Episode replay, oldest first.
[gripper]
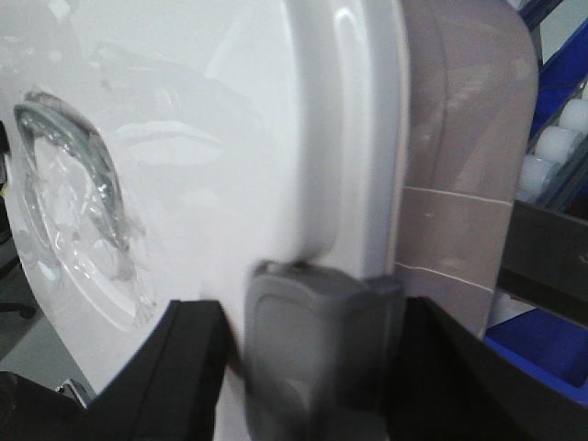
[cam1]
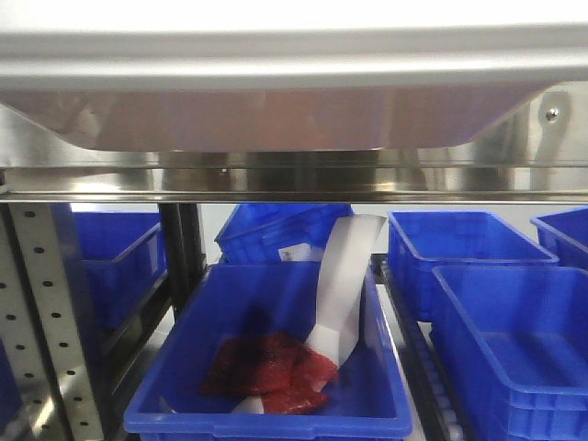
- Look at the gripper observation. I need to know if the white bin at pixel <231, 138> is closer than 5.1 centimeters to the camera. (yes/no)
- No
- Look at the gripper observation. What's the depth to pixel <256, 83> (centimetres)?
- 8.4 centimeters
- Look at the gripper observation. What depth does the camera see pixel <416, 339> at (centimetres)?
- 9.1 centimeters
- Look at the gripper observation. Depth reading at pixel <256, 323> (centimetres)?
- 9.6 centimeters
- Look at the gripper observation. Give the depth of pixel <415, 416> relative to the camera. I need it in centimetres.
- 8.4 centimeters
